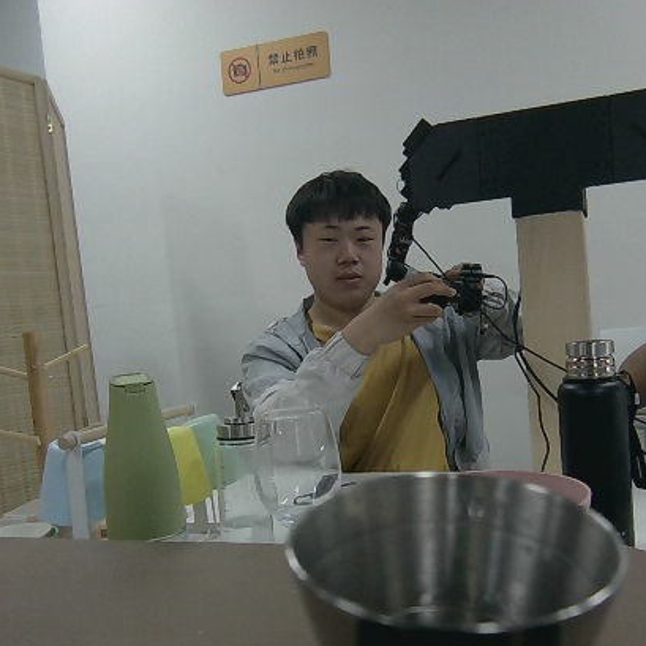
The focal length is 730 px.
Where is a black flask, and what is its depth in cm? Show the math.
Location: (594, 430)
Opposite edges: (561, 443), (628, 441)
Size in pixels = sqrt((628 - 561)^2 + (443 - 441)^2) = 67 px
True size: about 6.7 cm
Depth = focal length * true size / size in pixels = 730 * 6.7 / 67 = 73.0 cm
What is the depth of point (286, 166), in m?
2.56
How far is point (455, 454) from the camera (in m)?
1.44
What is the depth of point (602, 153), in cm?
101.5
